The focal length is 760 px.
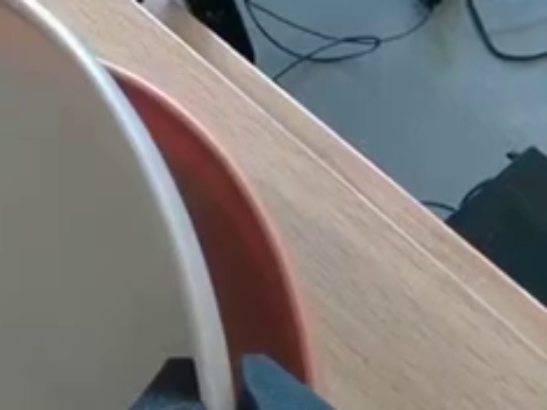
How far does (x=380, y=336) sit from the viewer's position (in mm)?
164

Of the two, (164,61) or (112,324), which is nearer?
(112,324)

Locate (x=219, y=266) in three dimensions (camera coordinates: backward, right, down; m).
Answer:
(-0.141, -0.010, 0.012)

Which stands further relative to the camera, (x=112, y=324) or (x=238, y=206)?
(x=238, y=206)

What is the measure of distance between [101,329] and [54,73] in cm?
4.4

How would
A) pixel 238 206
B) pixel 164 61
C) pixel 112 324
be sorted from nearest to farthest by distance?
1. pixel 112 324
2. pixel 238 206
3. pixel 164 61

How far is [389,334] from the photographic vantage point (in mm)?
164

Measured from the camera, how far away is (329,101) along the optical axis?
1.364 meters

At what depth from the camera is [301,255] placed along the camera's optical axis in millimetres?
171

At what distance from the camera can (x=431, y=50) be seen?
1368 millimetres

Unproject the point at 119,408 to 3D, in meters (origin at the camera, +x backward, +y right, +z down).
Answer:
(-0.118, -0.025, 0.033)

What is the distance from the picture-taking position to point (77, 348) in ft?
0.406

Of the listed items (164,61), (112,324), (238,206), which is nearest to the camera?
(112,324)

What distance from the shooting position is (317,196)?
6.84 inches

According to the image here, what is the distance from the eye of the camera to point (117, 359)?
119mm

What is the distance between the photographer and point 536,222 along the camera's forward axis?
67.1cm

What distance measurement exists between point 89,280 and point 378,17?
135.9 cm

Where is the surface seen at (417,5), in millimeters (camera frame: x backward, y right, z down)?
(-1413, 243, -346)

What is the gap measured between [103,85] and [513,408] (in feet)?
0.337

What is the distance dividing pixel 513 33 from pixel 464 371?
1280mm

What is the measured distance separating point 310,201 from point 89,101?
2.62 inches

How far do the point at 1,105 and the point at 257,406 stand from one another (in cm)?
7.9
